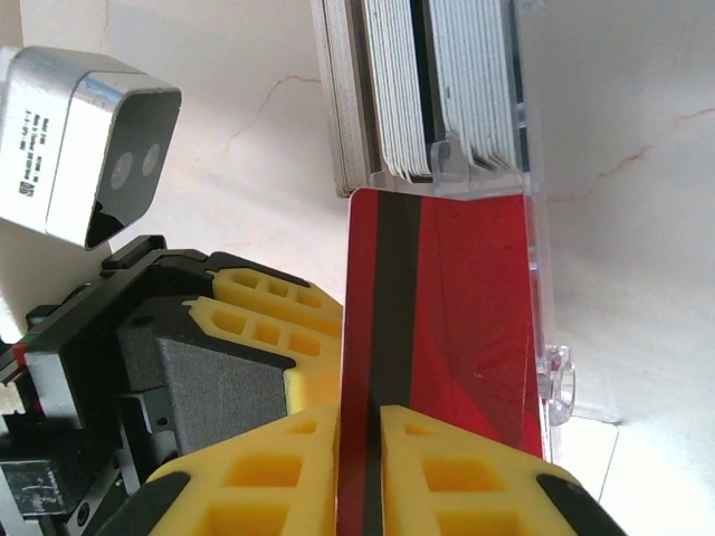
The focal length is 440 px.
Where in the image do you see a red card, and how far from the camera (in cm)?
(469, 302), 9.6 cm

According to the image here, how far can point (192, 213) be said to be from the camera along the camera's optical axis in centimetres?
33.3

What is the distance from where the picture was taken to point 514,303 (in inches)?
3.85

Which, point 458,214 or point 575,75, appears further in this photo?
point 575,75

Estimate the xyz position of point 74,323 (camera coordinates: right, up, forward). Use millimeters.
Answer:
(-73, -14, 113)

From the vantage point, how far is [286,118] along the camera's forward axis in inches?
10.16

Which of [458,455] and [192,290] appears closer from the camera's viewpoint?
[458,455]

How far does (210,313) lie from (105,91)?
6.2cm

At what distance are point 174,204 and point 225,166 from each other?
0.241 feet

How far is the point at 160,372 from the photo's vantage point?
121 mm

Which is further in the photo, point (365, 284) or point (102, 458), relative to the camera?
point (102, 458)

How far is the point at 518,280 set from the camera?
9.8cm

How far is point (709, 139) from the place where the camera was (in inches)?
5.71

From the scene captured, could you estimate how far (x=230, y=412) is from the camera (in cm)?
12.1

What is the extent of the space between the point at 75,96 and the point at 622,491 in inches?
9.24

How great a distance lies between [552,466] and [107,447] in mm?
117

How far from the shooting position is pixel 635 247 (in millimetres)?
163

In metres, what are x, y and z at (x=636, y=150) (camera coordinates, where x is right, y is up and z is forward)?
(0.102, 0.043, 0.158)
